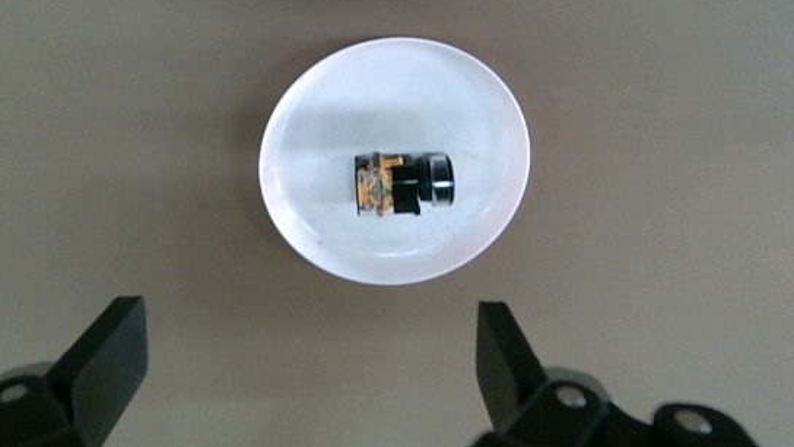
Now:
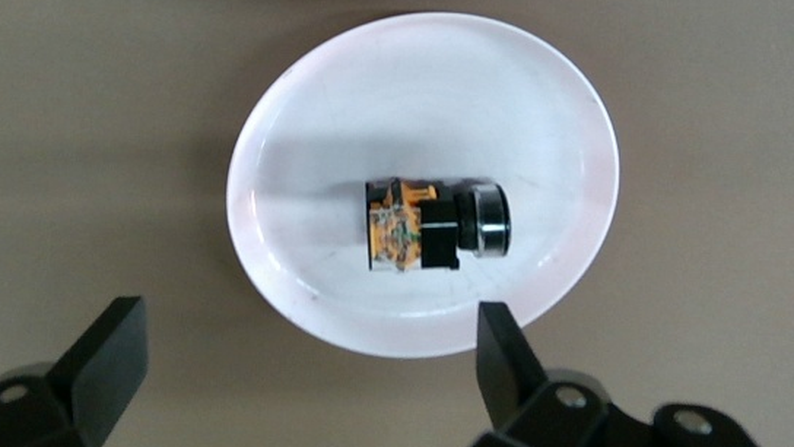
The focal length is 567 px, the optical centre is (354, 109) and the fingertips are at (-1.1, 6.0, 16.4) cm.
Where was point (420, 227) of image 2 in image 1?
[392, 183]
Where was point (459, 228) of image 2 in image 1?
[418, 184]
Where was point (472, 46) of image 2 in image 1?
[427, 60]
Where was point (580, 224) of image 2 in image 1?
[507, 186]
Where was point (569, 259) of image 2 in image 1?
[501, 211]
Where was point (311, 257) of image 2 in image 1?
[318, 211]
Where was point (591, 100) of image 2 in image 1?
[510, 99]
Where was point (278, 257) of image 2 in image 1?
[294, 211]
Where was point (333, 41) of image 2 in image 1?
[329, 58]
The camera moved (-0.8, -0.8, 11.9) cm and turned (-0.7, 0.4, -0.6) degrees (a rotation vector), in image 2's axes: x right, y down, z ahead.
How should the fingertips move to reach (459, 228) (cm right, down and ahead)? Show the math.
Match in image 1: (418, 184)
Lens distortion: small
Without the rotation = (418, 184) rotated by (0.7, -0.4, 0.6) degrees = (413, 178)
Shift in y = 178 - 228 = -50 px
Pixels from centre = 178 - 109 = 69 px
Depth = (focal length * move down - pixels from centre * move ahead) / shift = (567 * (-0.8) - 69 * 11.9) / (-50) = (-453.6 - 821.1) / (-50) = -1274.7 / (-50) = 25.5 cm
Right of the camera = (x - centre x) * depth / focal length = (459 - 354) * 25.5 / 567 = 4.7 cm
Down from the camera = (y - centre y) * depth / focal length = (228 - 109) * 25.5 / 567 = 5.4 cm
Offset = (right, down, depth) - fingertips = (4.7, 5.4, 25.5) - (-1.1, 6.0, 16.4) = (5.8, -0.6, 9.1) cm
Would the fingertips close on that exact spot? no
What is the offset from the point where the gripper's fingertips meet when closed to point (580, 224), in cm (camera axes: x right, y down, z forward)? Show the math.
Match in image 1: (507, 186)
Lens distortion: small
Without the rotation = (507, 186) rotated by (0.7, -0.4, 0.6) degrees = (502, 180)
Shift in x = 502 - 580 = -78 px
Pixels from centre = 502 - 354 = 148 px
Depth = (focal length * move right - pixels from centre * move ahead) / shift = (567 * (-0.8) - 148 * 11.9) / (-78) = (-453.6 - 1761.2) / (-78) = -2214.8 / (-78) = 28.4 cm
Right of the camera = (x - centre x) * depth / focal length = (580 - 354) * 28.4 / 567 = 11.3 cm
Down from the camera = (y - centre y) * depth / focal length = (224 - 109) * 28.4 / 567 = 5.8 cm
Offset = (right, down, depth) - fingertips = (11.3, 5.8, 28.4) - (-1.1, 6.0, 16.4) = (12.4, -0.2, 12.0) cm
Would the fingertips close on that exact spot? no
